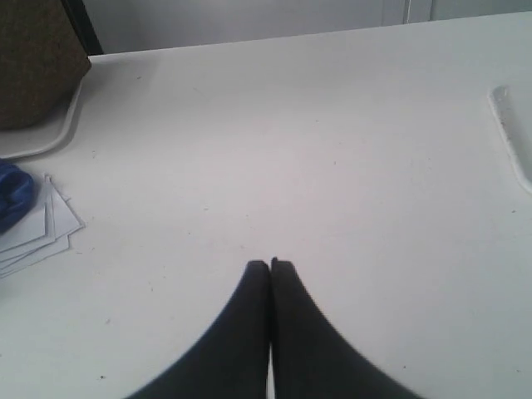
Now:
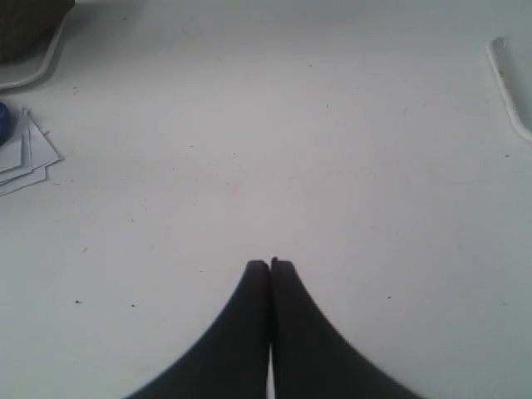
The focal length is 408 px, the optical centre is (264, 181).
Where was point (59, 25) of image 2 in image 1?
[77, 88]
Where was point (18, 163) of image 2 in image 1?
[43, 232]
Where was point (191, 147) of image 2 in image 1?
[205, 210]
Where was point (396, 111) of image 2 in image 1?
[401, 167]
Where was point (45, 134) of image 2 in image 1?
[67, 200]
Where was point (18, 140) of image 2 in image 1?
[42, 209]
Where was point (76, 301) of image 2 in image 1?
[100, 377]
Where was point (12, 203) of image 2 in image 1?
[37, 274]
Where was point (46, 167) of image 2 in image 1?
[69, 235]
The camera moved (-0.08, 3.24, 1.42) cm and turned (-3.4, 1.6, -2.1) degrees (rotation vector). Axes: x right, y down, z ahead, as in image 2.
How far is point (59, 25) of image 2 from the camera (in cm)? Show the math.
Match in image 1: (77, 88)
Lens distortion: small
Without the rotation = (77, 88) rotated by (3.4, -1.6, 2.1) degrees = (64, 53)
Shift in y = 53 - 25 = 28 px
Pixels from centre = 53 - 181 = -128 px
Depth = (focal length * move down - pixels from centre * move ahead) / shift = (408 * 3.24 - (-128) * 1.42) / 28 = (1321.92 - (-181.76)) / 28 = 1503.68 / 28 = 53.7 cm
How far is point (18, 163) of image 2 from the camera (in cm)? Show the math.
Match in image 1: (43, 232)
Lens distortion: small
Without the rotation = (43, 232) rotated by (3.4, -1.6, 2.1) degrees = (28, 200)
Shift in y = 200 - 163 = 37 px
Pixels from centre = 200 - 181 = 19 px
Depth = (focal length * move down - pixels from centre * move ahead) / shift = (408 * 3.24 - 19 * 1.42) / 37 = (1321.92 - 26.98) / 37 = 1294.94 / 37 = 35.0 cm
